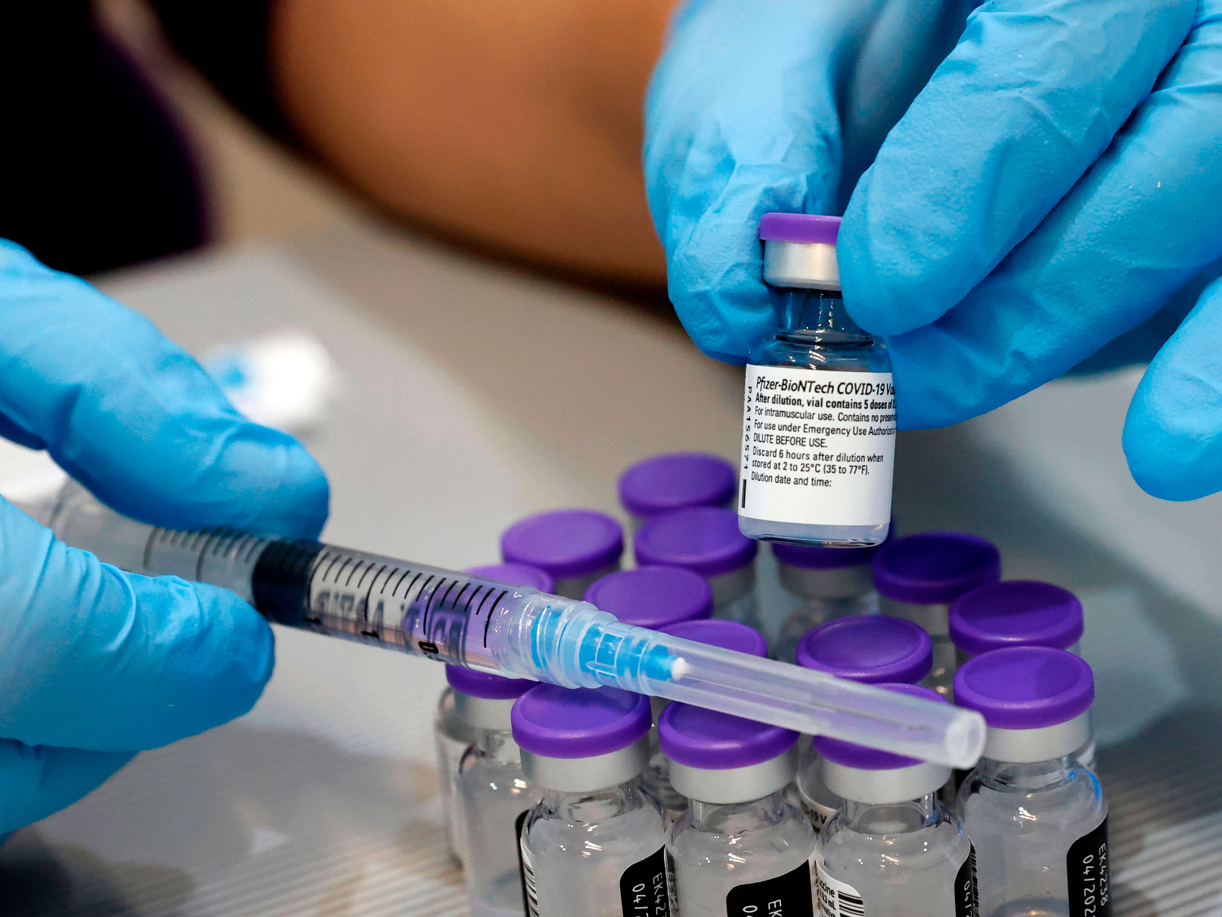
Question: For this image, determine the depth of the vaccine vial at (1037, 820). Give it in centimeters.
Answer: About 22.0 cm.

Question: What's the depth of the purple vial cap at (1025, 687) in this frame (centimeters)?
Answer: It's about 21.4 cm away.

Question: Work out how far the white label on vial at (817, 446) is from the camera's viewpoint. Give it in centimeters.
Answer: 21.1 cm, roughly.

Question: Find the depth of the surface at (227, 484). Give it in centimeters.
Answer: I'd say 25.3 cm.

Question: How far into the scene is the surface at (793, 498), counting from the camera (centimeters)?
Answer: The camera is 21.2 cm from the surface at (793, 498).

Question: Quick one: depth of the surface at (943, 394) (centimeters)?
Answer: Maybe 22.9 cm.

Question: Next, the distance between the purple vial cap at (1025, 687) and the white label on vial at (817, 446). Give it in centimeters.
Answer: Somewhere around 3.4 cm.

